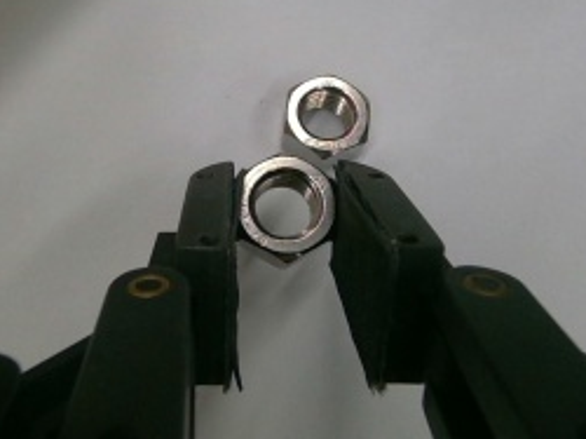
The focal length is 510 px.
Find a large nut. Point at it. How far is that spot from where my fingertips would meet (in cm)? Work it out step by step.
Where the fingertips would meet: at (279, 205), depth ≈ 11.2 cm
Large nut: at (324, 95), depth ≈ 13.1 cm
Ahead = object depth - fingertip depth = 13.1 - 11.2 = 1.9 cm
Right of the fingertips ≈ 1.4 cm
Down from the fingertips ≈ -2.7 cm
Straight-line distance = √(ahead² + right² + down²) = √(1.9² + 1.4² + (-2.7)²) = 3.6 cm
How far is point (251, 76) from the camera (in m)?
0.14
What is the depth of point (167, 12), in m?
0.15
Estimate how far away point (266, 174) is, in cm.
9.7
